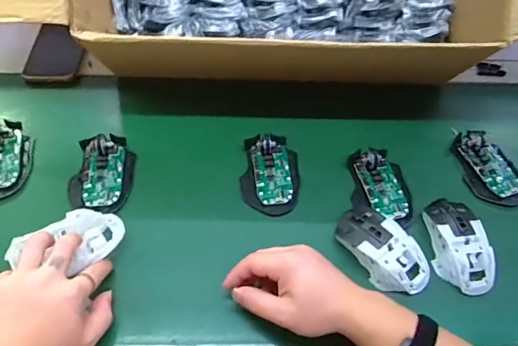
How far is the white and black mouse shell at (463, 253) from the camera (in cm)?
52.3
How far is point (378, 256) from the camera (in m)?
0.493
